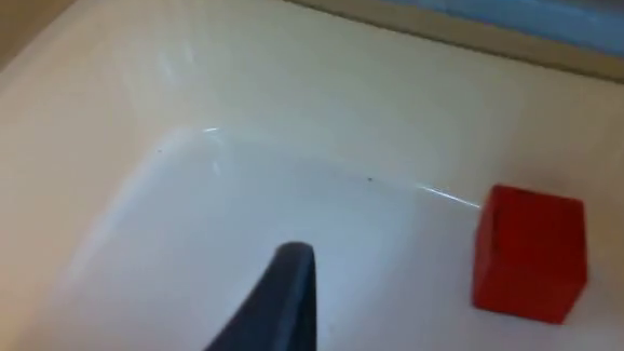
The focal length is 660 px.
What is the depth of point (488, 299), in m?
0.34
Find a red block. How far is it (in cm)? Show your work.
Pixel: (531, 253)
Opposite edges: (519, 315), (543, 194)
Apparent size = √((543 − 519)² + (315 − 194)²) = 123 px
Real size ≈ 6.5 cm
Depth = focal length × real size ÷ apparent size = 660 × 6.5 ÷ 123 = 34.9 cm
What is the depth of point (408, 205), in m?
0.40
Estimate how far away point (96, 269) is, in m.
0.37
